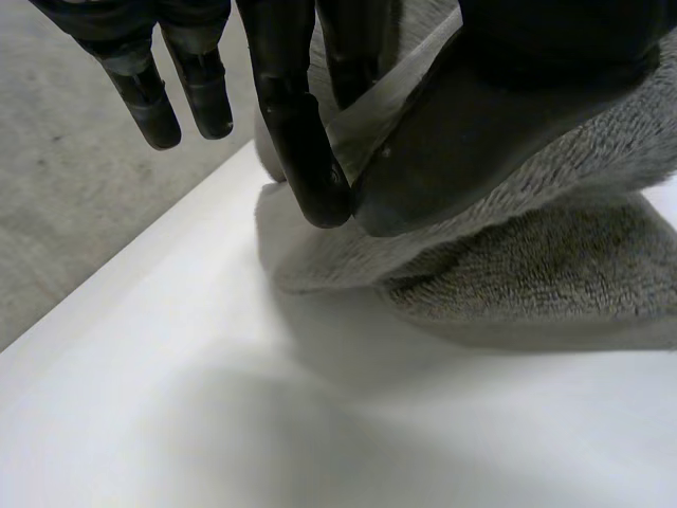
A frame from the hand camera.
Question: What's the camera's distance to point <29, 127>? Reply in plain English.
Answer: I'd say 535 mm.

Question: Figure out whether point <178, 253> or point <187, 187> is nearer the camera. Reply in plain English.
Answer: Looks like point <178, 253>.

Question: Range to point <231, 34>? Reply in plain English.
Answer: Close to 802 mm.

Question: the depth at point <44, 44>? Reply in plain English.
Answer: Estimated at 553 mm.

Question: Which is closer: point <154, 211>, point <108, 283>? Reply in plain English.
Answer: Point <108, 283>, by the look of it.

Question: Estimate the real-world distance between point <187, 187> and point <154, 211>. Reply in plain English.
Answer: Looks like 75 mm.

Question: How far is point <44, 44> to point <178, 253>? Reply in plain English.
Answer: Roughly 343 mm.

